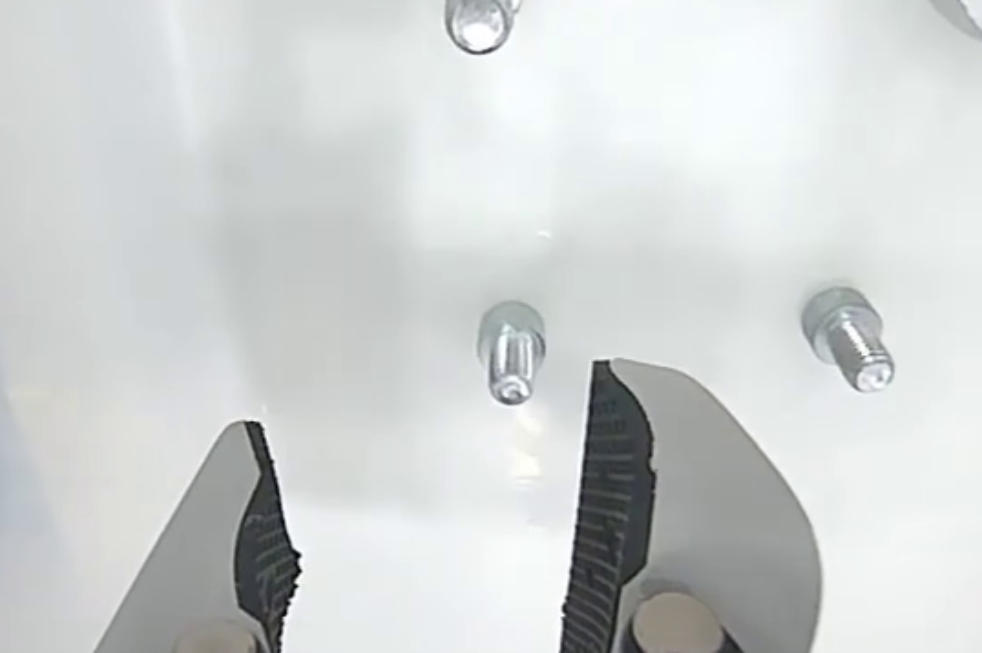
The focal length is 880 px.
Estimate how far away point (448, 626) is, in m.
0.218
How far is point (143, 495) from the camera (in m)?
0.193
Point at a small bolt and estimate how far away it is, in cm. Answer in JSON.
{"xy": [508, 356], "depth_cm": 15.9}
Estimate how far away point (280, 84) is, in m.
0.139
